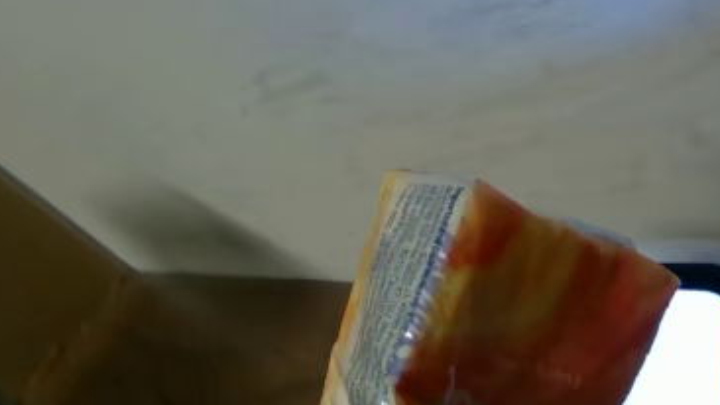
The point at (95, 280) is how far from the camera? about 82.6 cm
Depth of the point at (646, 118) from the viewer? about 19.2 cm
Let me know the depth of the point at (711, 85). about 17.1 cm
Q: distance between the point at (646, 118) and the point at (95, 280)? about 77.3 cm
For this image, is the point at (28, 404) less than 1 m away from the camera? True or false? true
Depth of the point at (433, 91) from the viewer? about 23.9 cm
